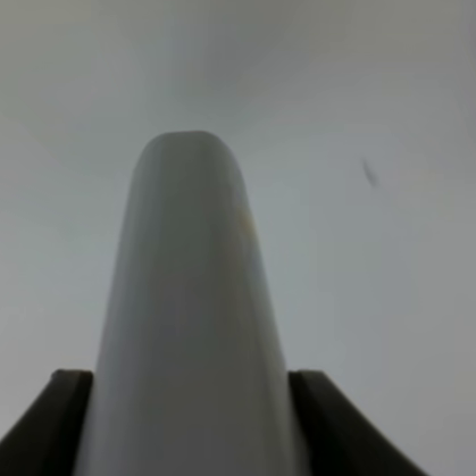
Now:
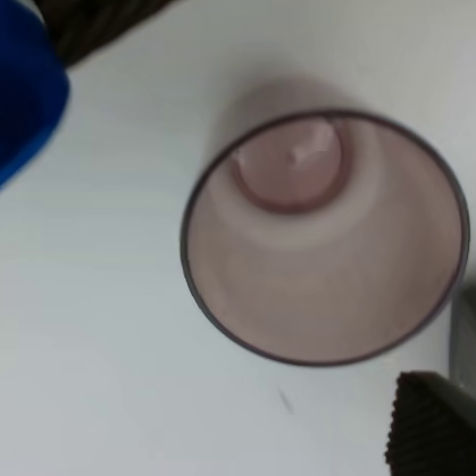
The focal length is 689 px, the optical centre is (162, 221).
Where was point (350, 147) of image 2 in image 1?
out of view
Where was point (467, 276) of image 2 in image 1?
out of view
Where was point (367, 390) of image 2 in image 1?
[473, 143]
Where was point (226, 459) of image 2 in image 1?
[300, 241]
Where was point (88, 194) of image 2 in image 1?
out of view
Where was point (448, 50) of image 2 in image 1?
out of view
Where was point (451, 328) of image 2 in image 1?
out of view
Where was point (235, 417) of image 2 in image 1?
[311, 188]
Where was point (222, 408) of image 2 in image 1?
[295, 177]
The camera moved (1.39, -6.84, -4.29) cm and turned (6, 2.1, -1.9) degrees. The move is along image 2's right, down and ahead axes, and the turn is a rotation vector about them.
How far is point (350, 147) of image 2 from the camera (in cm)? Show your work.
Match in image 1: out of view, so can't triangulate
Depth by eye ~ 25.6 cm
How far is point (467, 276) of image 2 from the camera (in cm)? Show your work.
Match in image 1: out of view, so can't triangulate
Depth by eye ~ 27.0 cm
